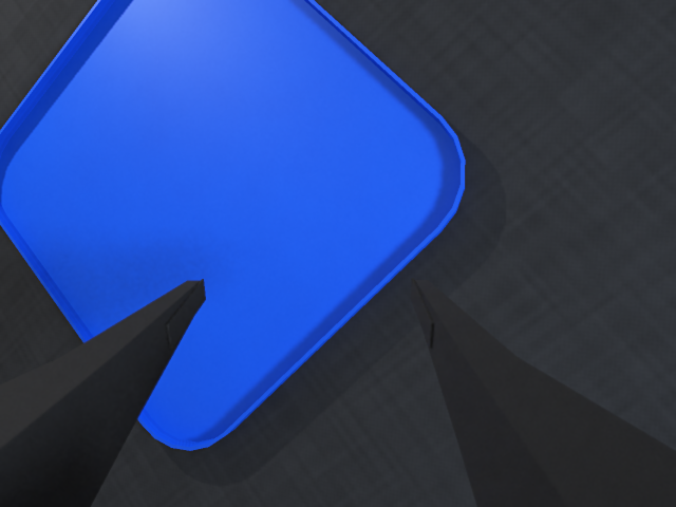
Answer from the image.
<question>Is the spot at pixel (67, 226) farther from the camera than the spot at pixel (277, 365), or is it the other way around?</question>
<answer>the spot at pixel (67, 226)</answer>
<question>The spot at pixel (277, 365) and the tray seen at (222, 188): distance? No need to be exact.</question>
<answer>11 cm</answer>
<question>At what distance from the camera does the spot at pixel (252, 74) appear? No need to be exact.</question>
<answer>26 cm</answer>
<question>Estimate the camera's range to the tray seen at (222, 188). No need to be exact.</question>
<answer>26 cm</answer>
